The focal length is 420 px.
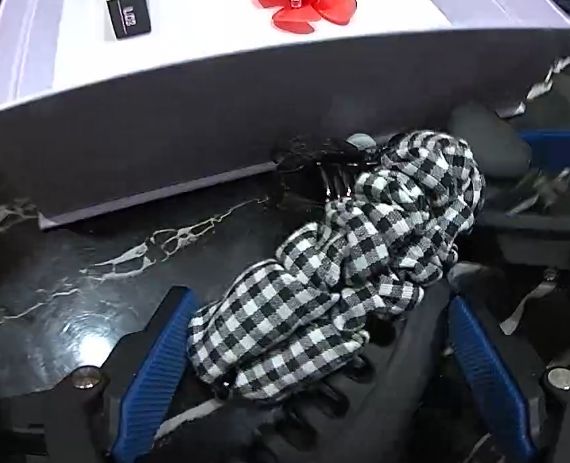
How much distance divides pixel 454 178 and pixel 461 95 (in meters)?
0.067

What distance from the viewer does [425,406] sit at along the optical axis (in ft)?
0.393

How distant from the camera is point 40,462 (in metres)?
0.101

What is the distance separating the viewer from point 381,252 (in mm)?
95

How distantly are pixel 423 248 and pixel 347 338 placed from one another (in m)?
0.029

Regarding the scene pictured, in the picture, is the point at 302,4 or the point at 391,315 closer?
the point at 391,315

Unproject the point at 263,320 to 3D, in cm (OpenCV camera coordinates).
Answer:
(-0.5, 2.1, 9.8)

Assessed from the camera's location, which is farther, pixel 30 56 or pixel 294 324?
pixel 30 56

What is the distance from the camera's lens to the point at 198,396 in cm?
11.7

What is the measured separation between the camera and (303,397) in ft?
0.361

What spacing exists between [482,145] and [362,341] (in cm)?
7.4

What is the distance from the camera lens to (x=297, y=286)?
0.320ft

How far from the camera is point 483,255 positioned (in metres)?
0.118

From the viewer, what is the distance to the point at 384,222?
0.096 m

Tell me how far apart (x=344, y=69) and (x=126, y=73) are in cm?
6.3

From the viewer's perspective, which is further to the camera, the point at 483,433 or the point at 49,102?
the point at 483,433

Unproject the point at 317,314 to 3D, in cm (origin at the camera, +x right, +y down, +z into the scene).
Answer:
(0.8, 2.0, 9.9)
